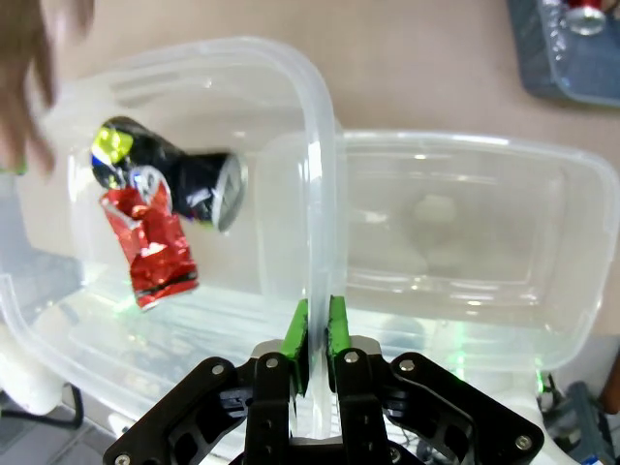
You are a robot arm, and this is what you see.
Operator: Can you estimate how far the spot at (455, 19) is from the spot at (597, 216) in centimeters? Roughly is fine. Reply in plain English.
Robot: The spot at (455, 19) lies at a distance from the spot at (597, 216) of about 27 cm.
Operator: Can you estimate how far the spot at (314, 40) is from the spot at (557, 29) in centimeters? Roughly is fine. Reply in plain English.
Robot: The spot at (314, 40) lies at a distance from the spot at (557, 29) of about 27 cm.
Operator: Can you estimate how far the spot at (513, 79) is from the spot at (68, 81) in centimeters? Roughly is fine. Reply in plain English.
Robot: The spot at (513, 79) lies at a distance from the spot at (68, 81) of about 66 cm.
